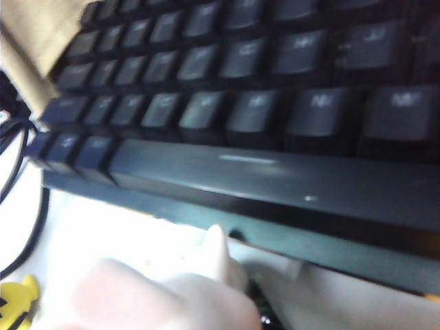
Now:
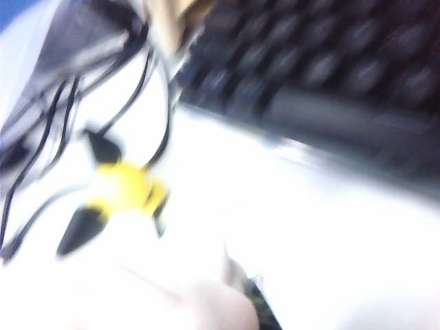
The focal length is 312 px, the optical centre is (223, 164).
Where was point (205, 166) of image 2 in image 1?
[78, 256]
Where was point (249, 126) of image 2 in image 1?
[109, 196]
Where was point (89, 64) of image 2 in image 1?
out of view
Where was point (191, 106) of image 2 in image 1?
[52, 183]
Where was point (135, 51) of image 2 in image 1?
[17, 130]
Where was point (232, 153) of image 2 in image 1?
[108, 232]
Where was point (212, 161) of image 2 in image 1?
[87, 248]
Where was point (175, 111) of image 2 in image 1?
[51, 190]
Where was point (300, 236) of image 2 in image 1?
out of view
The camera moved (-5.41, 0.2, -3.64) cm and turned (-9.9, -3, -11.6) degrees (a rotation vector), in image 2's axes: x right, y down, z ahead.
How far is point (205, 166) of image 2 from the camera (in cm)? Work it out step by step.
In image 1: (78, 256)
Lens distortion: small
Without the rotation = (78, 256) rotated by (9.9, 3, 11.6) degrees = (92, 171)
Shift in x = 92 - 205 = -113 px
Pixels from centre = 92 - 223 = -131 px
Depth = (focal length * move right - pixels from centre * move ahead) / shift = (312 * (-5.41) - (-131) * (-3.64)) / (-113) = (-1687.92 - 476.84) / (-113) = -2164.76 / (-113) = 19.2 cm
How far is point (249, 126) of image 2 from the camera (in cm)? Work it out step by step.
In image 1: (109, 196)
Lens distortion: small
Without the rotation = (109, 196) rotated by (9.9, 3, 11.6) degrees = (128, 121)
Shift in x = 128 - 249 = -121 px
Pixels from centre = 128 - 223 = -95 px
Depth = (focal length * move right - pixels from centre * move ahead) / shift = (312 * (-5.41) - (-95) * (-3.64)) / (-121) = (-1687.92 - 345.8) / (-121) = -2033.72 / (-121) = 16.8 cm
